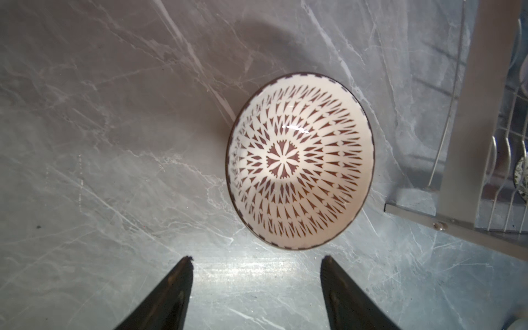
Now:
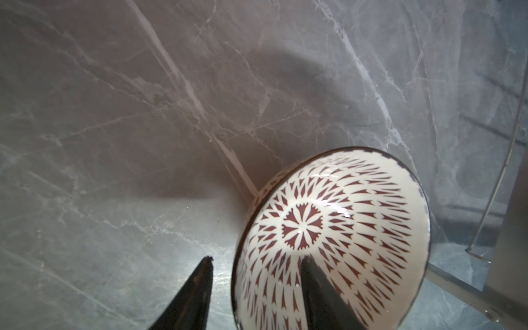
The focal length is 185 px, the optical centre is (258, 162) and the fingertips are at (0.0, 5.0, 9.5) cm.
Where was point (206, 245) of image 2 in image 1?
[207, 176]
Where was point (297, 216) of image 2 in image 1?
[278, 150]
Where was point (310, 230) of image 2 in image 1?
[289, 163]
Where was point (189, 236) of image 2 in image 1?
[193, 167]
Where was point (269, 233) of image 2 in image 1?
[256, 161]
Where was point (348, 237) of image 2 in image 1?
[320, 167]
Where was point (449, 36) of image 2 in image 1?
[397, 12]
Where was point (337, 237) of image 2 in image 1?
[311, 168]
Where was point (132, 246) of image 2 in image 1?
[149, 173]
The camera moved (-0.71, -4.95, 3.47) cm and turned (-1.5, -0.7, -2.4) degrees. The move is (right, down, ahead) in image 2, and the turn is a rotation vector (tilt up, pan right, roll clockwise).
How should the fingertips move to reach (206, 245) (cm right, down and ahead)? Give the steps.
Same point in image 1: (207, 176)
Lens distortion: small
Without the rotation = (207, 176) rotated by (1.5, 0.7, 2.4) degrees = (209, 169)
Parallax in y = 169 - 245 = -76 px
Pixels from centre = 169 - 162 = 7 px
Depth = (focal length * move down - pixels from centre * move ahead) / parallax = (185 * (-4.95) - 7 * 3.47) / (-76) = (-915.75 - 24.29) / (-76) = -940.04 / (-76) = 12.4 cm
Right of the camera ~ -3.5 cm
Down from the camera ~ 5.2 cm
From the fingertips = (right, down, depth) - fingertips = (-3.5, 5.2, 12.4) - (0.0, 5.0, 9.5) = (-3.5, 0.2, 2.9) cm
Between the fingers? no
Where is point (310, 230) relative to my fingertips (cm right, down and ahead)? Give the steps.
Same point in image 1: (289, 163)
Lens distortion: small
Without the rotation = (289, 163) rotated by (1.5, 0.7, 2.4) degrees = (291, 160)
Parallax in y = 160 - 230 = -70 px
Pixels from centre = 160 - 162 = -2 px
Depth = (focal length * move down - pixels from centre * move ahead) / parallax = (185 * (-4.95) - (-2) * 3.47) / (-70) = (-915.75 - (-6.94)) / (-70) = -908.81 / (-70) = 13.0 cm
Right of the camera ~ 3.7 cm
Down from the camera ~ 4.5 cm
From the fingertips = (right, down, depth) - fingertips = (3.7, 4.5, 13.0) - (0.0, 5.0, 9.5) = (3.7, -0.5, 3.5) cm
Between the fingers? no
